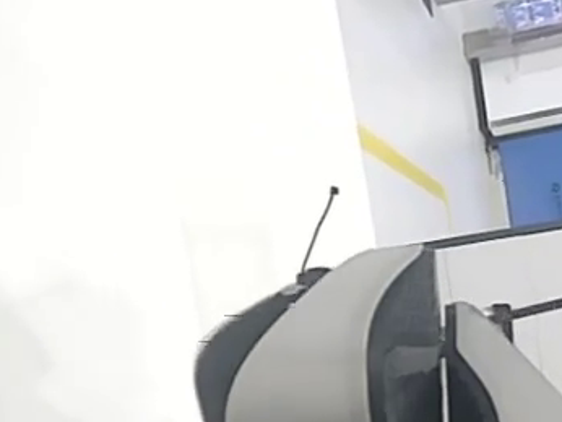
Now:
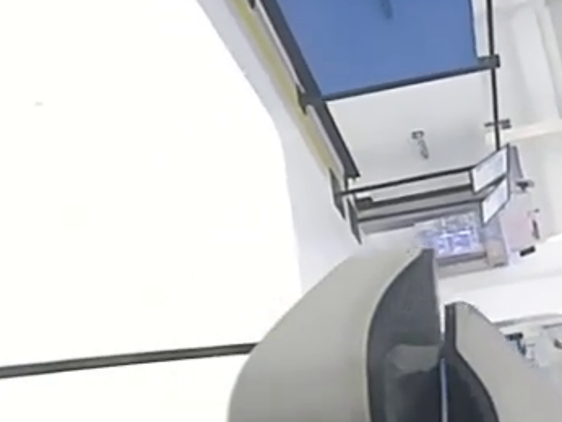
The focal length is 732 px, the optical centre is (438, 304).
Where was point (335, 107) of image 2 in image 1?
out of view
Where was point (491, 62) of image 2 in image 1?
out of view
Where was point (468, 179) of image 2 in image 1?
out of view
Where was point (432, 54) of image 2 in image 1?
out of view
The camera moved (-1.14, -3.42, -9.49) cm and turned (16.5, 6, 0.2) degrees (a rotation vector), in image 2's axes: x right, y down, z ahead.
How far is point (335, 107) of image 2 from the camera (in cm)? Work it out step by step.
In image 1: out of view, so can't triangulate
Estimated depth ≈ 325.0 cm
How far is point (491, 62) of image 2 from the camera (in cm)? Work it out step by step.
In image 1: out of view, so can't triangulate
Estimated depth ≈ 307.0 cm
